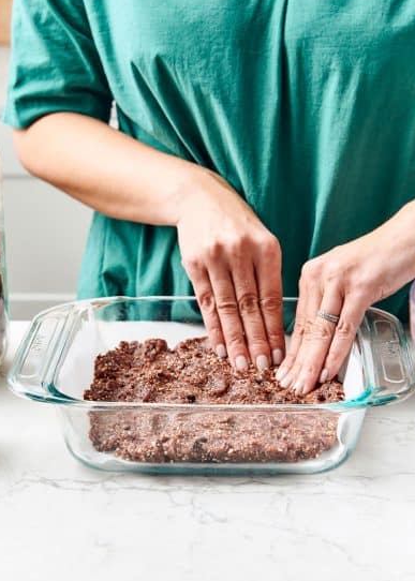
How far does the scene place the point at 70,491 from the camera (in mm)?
832

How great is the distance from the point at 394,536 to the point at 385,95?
1.70 feet

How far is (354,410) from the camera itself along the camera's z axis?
0.82m

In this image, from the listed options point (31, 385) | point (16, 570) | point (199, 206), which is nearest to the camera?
point (16, 570)

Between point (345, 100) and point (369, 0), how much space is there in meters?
0.11

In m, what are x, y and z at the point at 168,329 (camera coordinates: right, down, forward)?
(-0.04, 0.04, 1.06)

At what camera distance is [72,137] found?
1171 mm

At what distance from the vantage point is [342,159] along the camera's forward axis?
1.11m

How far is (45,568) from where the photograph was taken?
28.9 inches

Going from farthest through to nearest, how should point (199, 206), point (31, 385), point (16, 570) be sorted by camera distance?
point (199, 206) → point (31, 385) → point (16, 570)

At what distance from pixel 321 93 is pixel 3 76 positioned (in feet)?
4.24

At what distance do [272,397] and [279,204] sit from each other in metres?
0.33

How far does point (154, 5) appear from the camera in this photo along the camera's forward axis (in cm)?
109

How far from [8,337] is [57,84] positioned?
337 millimetres

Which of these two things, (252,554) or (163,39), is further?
(163,39)

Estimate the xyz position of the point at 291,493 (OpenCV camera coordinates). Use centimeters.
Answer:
(7, 18, 83)

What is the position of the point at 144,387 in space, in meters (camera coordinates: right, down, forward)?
(-0.06, 0.09, 0.93)

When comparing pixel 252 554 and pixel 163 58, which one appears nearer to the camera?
pixel 252 554

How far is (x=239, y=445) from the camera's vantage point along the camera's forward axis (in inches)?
32.9

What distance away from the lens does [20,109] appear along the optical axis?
3.96 ft

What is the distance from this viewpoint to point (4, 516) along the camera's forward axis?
2.61 feet

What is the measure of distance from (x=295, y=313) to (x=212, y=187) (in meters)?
0.17

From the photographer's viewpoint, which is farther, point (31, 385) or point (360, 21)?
point (360, 21)
